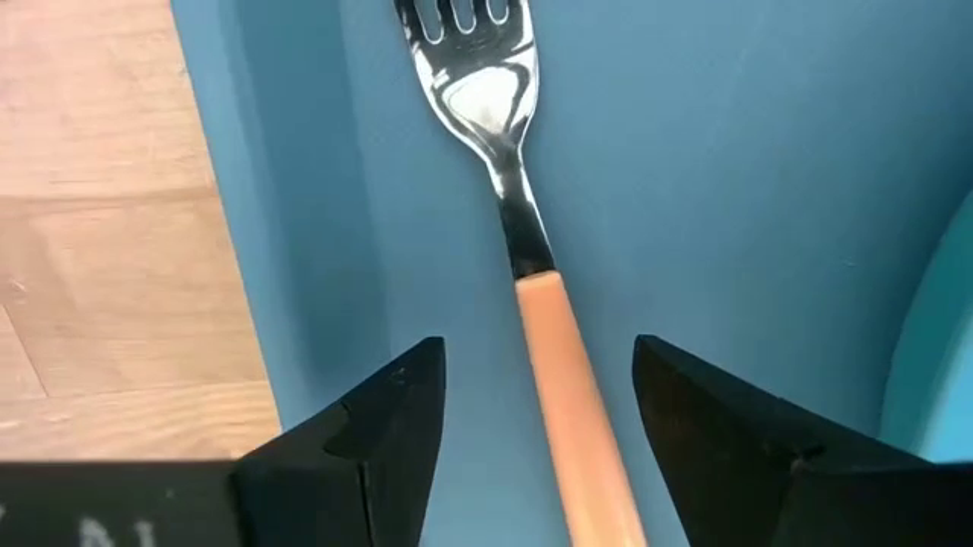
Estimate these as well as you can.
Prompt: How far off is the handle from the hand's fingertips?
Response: 1.0 centimeters in a straight line.

